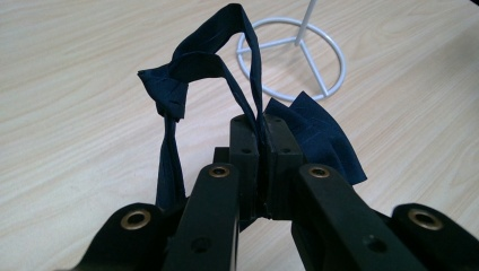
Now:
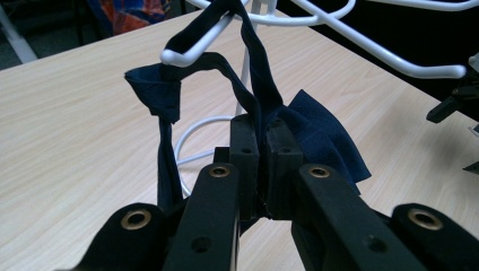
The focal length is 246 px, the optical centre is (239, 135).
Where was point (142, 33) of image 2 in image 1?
out of view
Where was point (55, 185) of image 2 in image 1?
[134, 56]
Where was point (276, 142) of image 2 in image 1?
on the gripper
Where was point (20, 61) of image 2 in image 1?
out of view
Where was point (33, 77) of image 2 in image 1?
out of view
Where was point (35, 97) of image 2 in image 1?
out of view
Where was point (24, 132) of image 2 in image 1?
[103, 10]
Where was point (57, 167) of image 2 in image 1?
[134, 42]
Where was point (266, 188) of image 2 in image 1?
on the gripper
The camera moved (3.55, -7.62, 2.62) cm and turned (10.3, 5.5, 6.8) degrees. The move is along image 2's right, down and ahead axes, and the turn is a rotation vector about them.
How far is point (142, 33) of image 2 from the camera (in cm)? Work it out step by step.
Same point in image 1: out of view, so can't triangulate
Estimated depth ≈ 44.6 cm
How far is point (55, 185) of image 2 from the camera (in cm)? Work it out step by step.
Same point in image 1: (134, 56)
Lens distortion: small
With the camera's turn undone = (134, 56) rotated by (-10.3, -5.5, -6.8) degrees = (103, 114)
Shift in y = 114 − 185 = -71 px
Pixels from centre = 114 − 135 = -21 px
Depth = (focal length × move down − pixels from centre × move ahead) ÷ shift = (246 × (-7.62) − (-21) × 2.62) ÷ (-71) = (-1874.52 − (-55.02)) ÷ (-71) = -1819.5 ÷ (-71) = 25.6 cm
